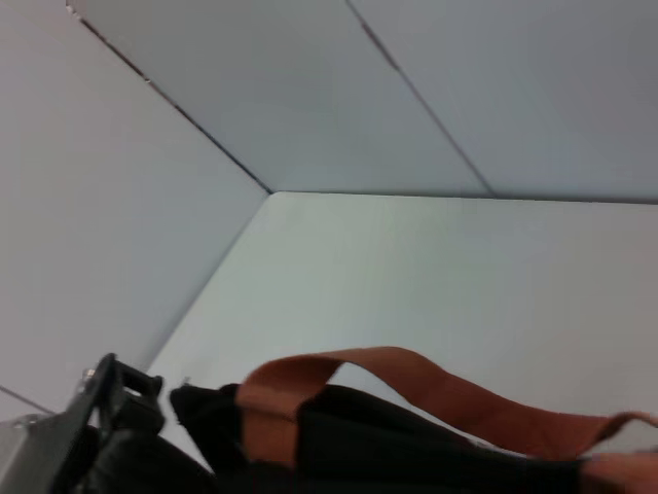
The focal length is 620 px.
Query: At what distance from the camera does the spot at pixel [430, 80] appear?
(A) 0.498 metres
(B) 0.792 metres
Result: A
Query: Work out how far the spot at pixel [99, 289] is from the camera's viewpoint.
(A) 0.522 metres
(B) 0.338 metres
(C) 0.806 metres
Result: C
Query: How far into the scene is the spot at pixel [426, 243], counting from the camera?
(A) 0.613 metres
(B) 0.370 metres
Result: A
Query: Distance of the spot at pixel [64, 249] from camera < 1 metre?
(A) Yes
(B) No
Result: A
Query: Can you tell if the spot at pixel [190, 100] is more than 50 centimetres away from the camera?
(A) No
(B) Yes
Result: B
